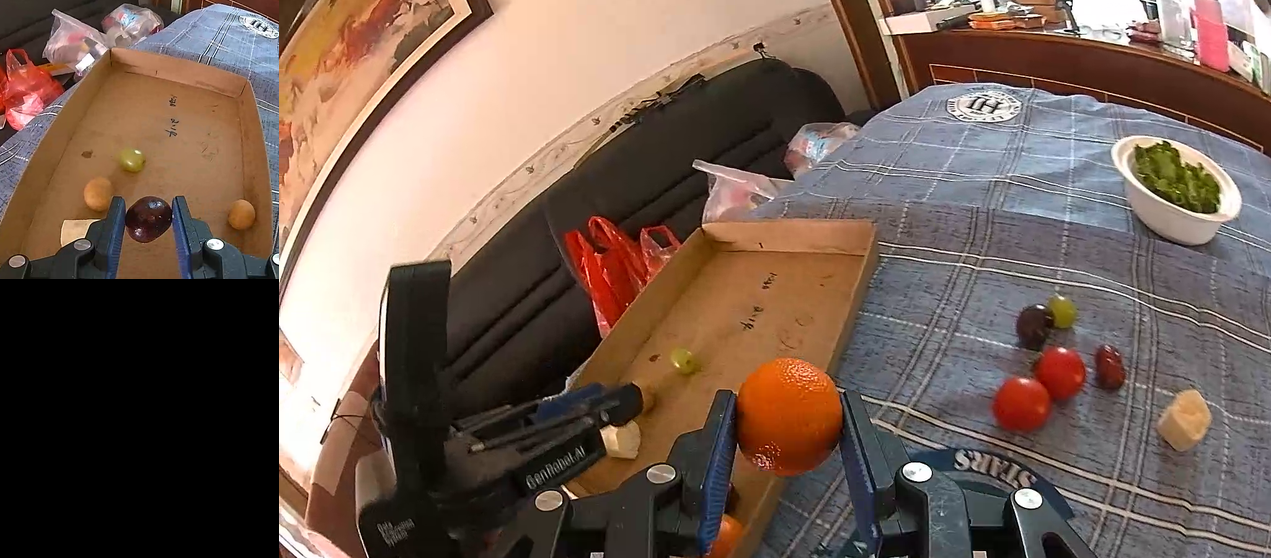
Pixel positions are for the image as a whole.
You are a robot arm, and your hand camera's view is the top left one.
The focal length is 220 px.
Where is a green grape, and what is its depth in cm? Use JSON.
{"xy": [133, 159], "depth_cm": 20.1}
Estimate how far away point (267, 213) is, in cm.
16.6
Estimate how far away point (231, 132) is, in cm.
26.0
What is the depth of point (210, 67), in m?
0.281
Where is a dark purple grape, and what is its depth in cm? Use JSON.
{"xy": [149, 222], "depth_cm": 11.4}
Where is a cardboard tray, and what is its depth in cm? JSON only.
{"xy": [256, 126], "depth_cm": 23.2}
